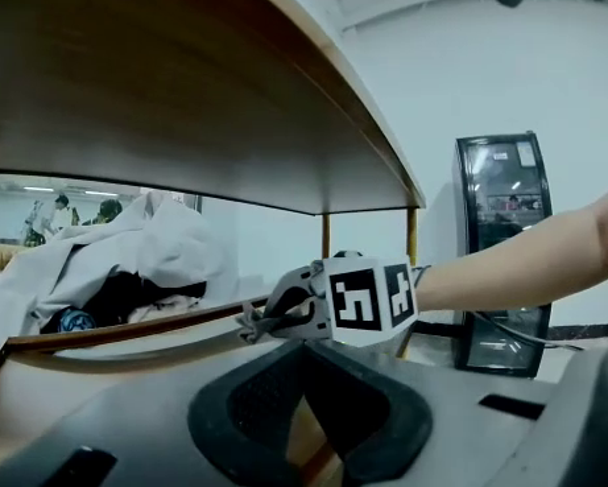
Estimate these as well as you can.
(1) The surface at (285, 93) from the surface at (430, 192), distance, in cm? Digits only.
Solution: 125.7
(2) From this vantage point, how far off is the surface at (205, 170), in cm? Digits only.
Solution: 19.4
(3) Tell me which of the surface at (285, 93) and the surface at (325, 151) is more distant from the lens.
Solution: surface at (325, 151)
